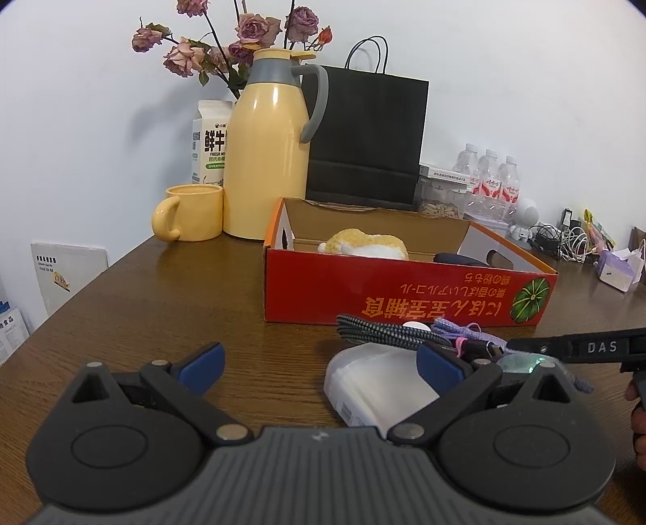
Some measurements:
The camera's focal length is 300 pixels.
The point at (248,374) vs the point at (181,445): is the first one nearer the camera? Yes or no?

No

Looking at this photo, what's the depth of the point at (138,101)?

~58.5 cm

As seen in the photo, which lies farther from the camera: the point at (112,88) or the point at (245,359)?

The point at (112,88)

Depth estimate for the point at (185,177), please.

~67.1 cm

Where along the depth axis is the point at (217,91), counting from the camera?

~59.2 cm

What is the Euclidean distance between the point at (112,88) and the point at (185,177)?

~36.9 cm

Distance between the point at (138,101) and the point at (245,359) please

~75.0 cm

